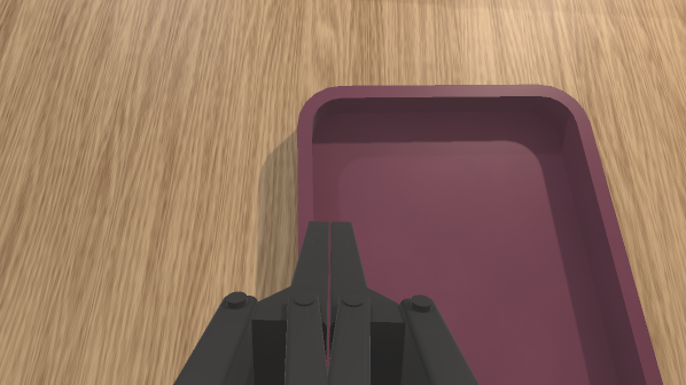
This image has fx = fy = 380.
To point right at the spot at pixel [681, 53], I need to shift 24.3 centimeters right and 7.6 centimeters up.
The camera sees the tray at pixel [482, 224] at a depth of 21.6 centimeters.
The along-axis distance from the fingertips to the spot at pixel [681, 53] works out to 15.2 centimeters.
